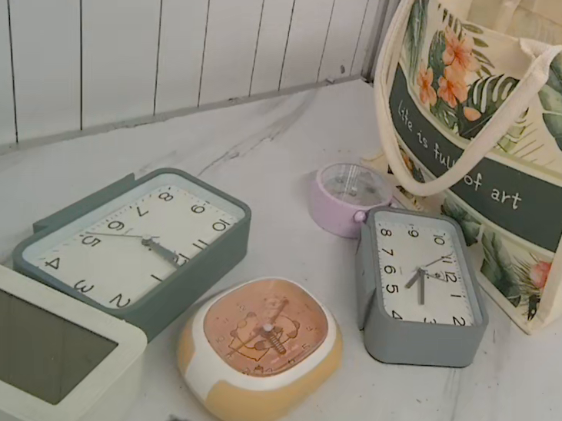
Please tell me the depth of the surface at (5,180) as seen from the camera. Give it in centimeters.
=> 52.9 centimeters
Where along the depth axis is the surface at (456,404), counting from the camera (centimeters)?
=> 40.0 centimeters
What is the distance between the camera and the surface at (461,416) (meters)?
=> 0.393 meters
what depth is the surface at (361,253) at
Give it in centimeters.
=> 46.7 centimeters
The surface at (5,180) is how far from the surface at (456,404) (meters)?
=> 0.416 meters
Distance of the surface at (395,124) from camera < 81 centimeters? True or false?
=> True
